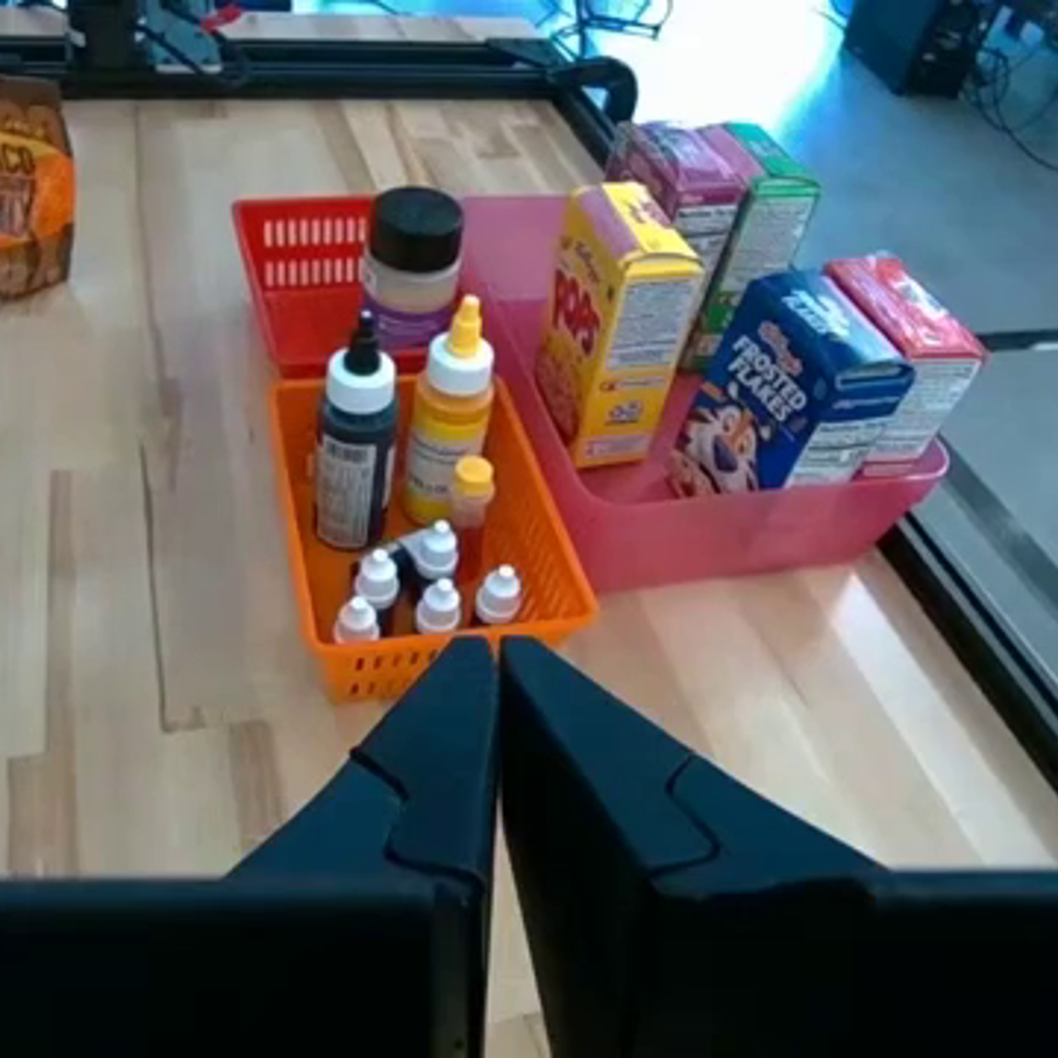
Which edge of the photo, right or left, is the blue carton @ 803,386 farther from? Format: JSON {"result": "left"}
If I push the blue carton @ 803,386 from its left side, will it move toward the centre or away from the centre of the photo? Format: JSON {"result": "away from the centre"}
